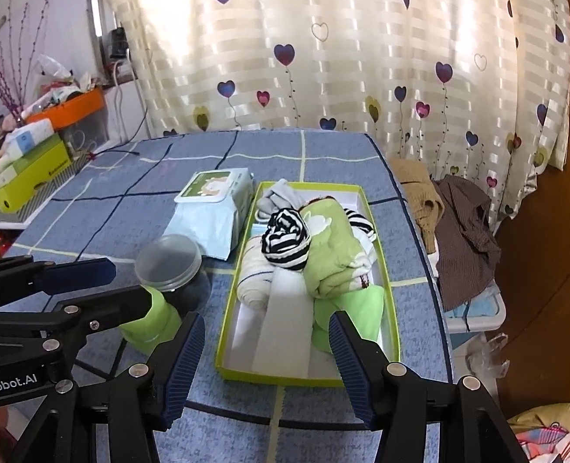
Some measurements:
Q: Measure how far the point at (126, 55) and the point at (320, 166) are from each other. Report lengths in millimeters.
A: I get 761 mm.
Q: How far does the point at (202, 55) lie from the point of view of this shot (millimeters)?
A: It's about 571 mm away.
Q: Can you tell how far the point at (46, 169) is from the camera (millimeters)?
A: It's 538 mm away.
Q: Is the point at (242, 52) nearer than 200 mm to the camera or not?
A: no
